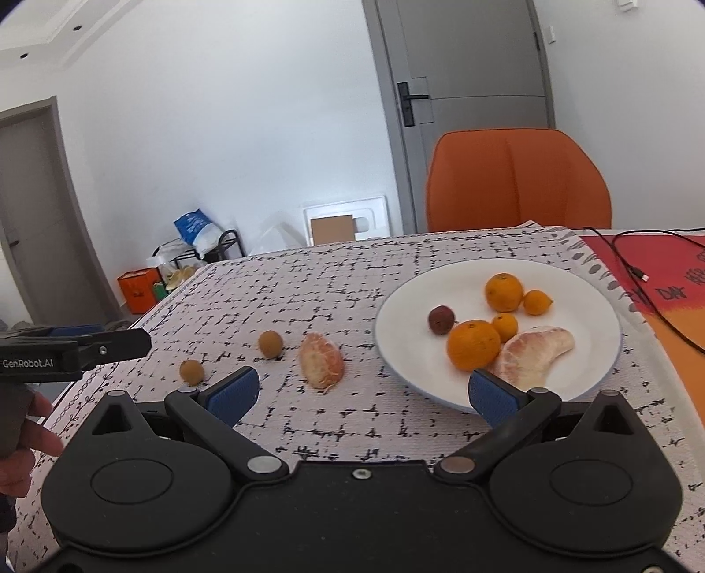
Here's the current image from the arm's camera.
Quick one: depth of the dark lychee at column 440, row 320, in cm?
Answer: 28.2 centimeters
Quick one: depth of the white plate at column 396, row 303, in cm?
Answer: 29.8 centimeters
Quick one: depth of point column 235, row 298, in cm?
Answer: 44.8 centimeters
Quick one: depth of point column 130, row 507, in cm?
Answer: 3.6 centimeters
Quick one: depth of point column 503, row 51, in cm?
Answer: 120.5 centimeters
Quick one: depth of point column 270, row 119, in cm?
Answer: 158.3 centimeters
